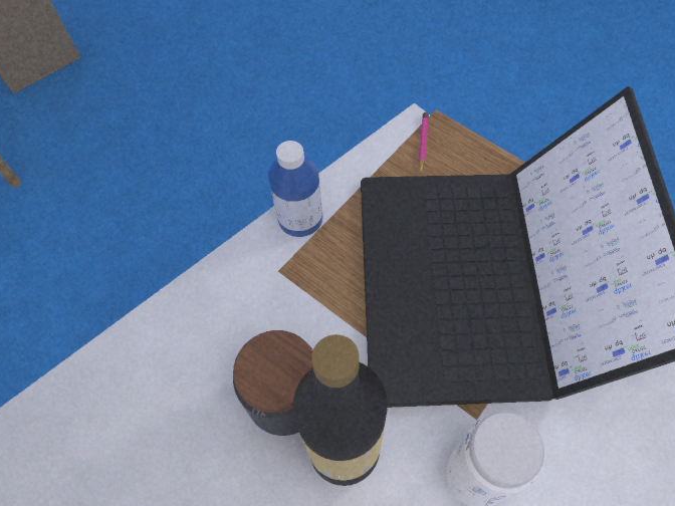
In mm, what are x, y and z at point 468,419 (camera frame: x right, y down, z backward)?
(146, 185, -648)

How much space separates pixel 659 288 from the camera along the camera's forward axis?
0.56 m

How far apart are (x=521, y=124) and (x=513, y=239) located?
107.4 centimetres

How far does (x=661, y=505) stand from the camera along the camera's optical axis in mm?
597

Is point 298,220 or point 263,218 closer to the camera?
point 298,220

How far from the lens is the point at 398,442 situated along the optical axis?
64.0cm

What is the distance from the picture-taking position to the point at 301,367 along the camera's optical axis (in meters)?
0.57

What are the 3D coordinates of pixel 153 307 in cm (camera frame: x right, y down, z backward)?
(-22.0, 6.6, -72.7)

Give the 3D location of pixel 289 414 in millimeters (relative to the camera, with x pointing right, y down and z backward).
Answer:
(-45, 155, -573)

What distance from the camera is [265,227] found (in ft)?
2.55

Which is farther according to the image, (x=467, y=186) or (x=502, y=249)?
(x=467, y=186)

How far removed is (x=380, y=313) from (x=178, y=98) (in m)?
1.31

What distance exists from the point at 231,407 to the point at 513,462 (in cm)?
32.0

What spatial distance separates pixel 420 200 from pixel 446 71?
3.838 feet

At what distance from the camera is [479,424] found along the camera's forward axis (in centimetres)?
50.0

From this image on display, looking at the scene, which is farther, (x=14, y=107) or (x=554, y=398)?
(x=14, y=107)

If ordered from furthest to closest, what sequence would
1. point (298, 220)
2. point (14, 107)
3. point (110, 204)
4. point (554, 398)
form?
point (14, 107) > point (110, 204) > point (298, 220) > point (554, 398)

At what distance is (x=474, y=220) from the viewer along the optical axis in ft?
2.48

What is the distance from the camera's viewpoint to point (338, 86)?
179.1 centimetres

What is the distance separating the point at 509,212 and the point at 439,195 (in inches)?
3.72

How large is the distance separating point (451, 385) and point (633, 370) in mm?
190

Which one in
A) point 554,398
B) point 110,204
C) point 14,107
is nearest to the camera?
point 554,398

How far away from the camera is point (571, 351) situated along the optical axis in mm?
636
